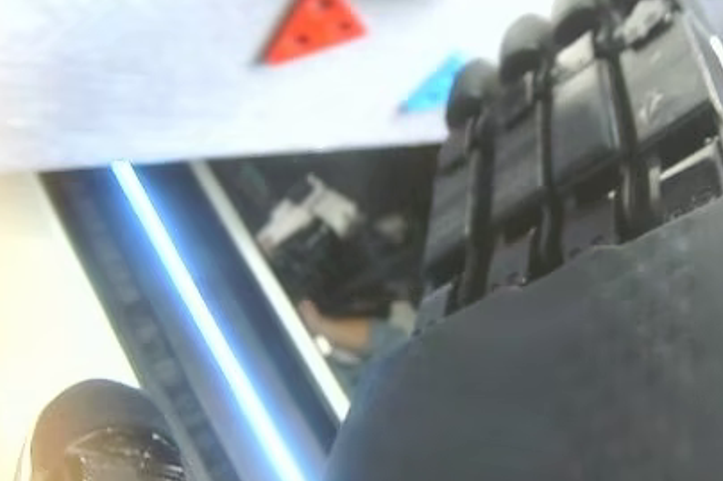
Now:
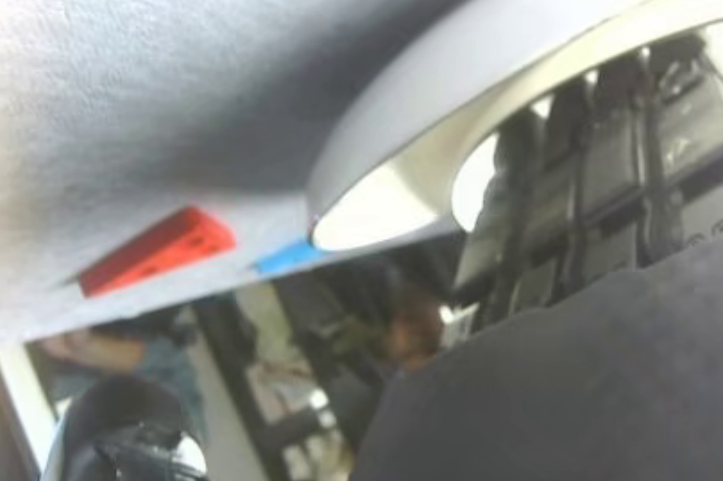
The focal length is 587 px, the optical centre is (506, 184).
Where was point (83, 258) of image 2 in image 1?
[257, 23]
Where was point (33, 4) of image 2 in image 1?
out of view
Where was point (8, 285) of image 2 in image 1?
[215, 43]
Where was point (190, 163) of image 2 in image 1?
out of view
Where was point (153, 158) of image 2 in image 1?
out of view
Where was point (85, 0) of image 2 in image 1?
out of view
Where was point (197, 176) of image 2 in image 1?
out of view
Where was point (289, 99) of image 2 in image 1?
out of view
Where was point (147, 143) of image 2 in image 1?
out of view
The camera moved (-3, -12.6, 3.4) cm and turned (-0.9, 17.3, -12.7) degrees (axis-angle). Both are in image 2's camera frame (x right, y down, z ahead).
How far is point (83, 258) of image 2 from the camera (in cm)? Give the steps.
Same point in image 1: (257, 23)
Lens distortion: small
Corrected for the turn = (257, 23) rotated by (0.9, -17.3, 12.7) degrees = (64, -102)
Disparity in y = -102 - 258 = -360 px
Pixels from centre = -102 - 184 = -286 px
Depth = (focal length · move down - pixels from centre · move ahead) / disparity = (587 · (-12.6) - (-286) · 3.4) / (-360) = (-7396.2 - (-972.4)) / (-360) = -6423.8 / (-360) = 17.8 cm
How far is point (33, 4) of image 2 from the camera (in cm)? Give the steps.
Same point in image 1: out of view, so can't triangulate
Estimated depth ≈ 7.6 cm
